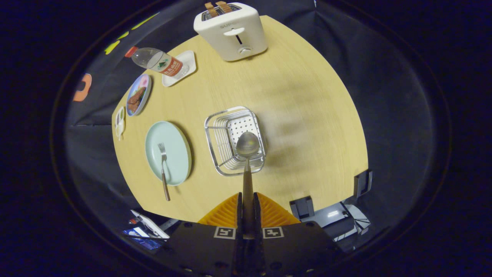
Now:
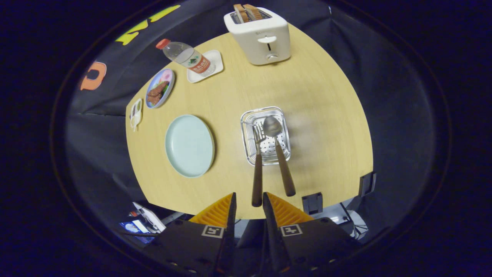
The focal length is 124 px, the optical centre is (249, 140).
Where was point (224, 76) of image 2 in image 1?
[197, 77]
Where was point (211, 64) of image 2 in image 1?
[183, 66]
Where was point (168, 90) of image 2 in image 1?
[145, 97]
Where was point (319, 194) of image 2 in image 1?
[309, 197]
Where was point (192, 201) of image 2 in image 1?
[181, 207]
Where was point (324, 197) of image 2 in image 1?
[314, 200]
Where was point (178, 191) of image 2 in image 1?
[166, 199]
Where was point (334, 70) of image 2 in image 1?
[317, 60]
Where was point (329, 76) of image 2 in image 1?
[312, 67]
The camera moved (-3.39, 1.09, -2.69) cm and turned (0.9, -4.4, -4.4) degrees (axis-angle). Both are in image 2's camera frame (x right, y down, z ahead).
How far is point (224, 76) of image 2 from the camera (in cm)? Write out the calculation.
Same point in image 1: (197, 77)
Lens distortion: too large to triangulate
Estimated depth ≈ 32.6 cm
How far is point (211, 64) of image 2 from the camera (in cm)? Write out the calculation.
Same point in image 1: (183, 66)
Lens distortion: too large to triangulate
Estimated depth ≈ 30.1 cm
